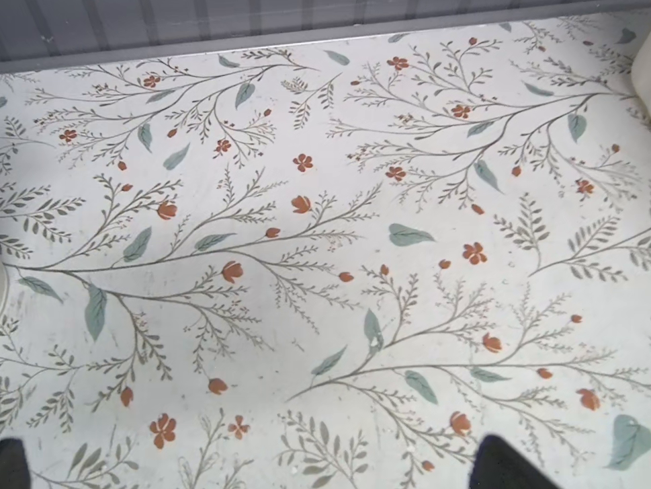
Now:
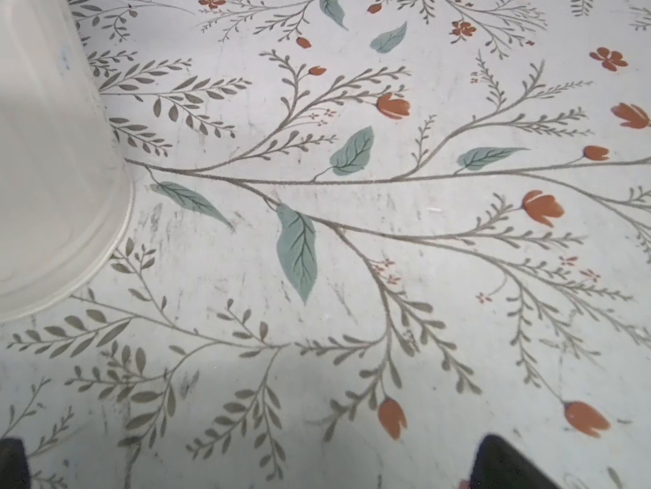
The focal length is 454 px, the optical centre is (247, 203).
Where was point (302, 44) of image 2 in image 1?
[121, 166]
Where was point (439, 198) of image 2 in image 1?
[178, 271]
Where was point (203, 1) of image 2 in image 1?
[62, 136]
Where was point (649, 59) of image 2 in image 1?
[327, 160]
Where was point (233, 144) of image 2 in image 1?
[69, 246]
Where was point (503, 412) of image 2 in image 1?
[180, 387]
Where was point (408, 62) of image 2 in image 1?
[183, 175]
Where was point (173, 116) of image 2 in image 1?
[35, 230]
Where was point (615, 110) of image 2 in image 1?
[293, 201]
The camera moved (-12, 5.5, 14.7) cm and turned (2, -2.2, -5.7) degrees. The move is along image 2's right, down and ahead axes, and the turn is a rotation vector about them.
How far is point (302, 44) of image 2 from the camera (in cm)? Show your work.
Same point in image 1: (121, 166)
Lens distortion: small, but non-square pixels can throw off triangulation
Depth: about 24.7 cm
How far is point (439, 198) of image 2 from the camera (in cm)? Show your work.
Same point in image 1: (178, 271)
Lens distortion: small
Without the rotation = (178, 271) rotated by (-2, 2.2, 5.7) degrees = (188, 281)
Parallax in x = 188 - 439 = -251 px
Pixels from centre = 188 - 247 = -59 px
Depth = (focal length * move right - pixels from centre * move ahead) / parallax = (454 * (-12) - (-59) * 14.7) / (-251) = (-5448 - (-867.3)) / (-251) = -4580.7 / (-251) = 18.2 cm
